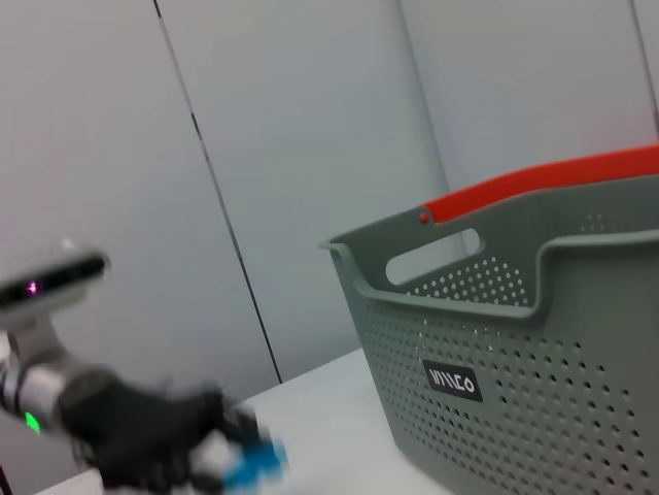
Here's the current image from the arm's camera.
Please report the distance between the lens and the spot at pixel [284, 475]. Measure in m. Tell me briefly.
Close to 0.546 metres.

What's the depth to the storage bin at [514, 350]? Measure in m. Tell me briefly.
0.324 metres or so.

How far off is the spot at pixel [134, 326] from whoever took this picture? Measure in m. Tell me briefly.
The depth is 0.850 metres.

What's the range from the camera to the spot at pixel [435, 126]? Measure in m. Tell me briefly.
Its depth is about 0.912 metres.

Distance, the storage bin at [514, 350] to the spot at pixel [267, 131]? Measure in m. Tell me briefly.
0.617 metres or so.

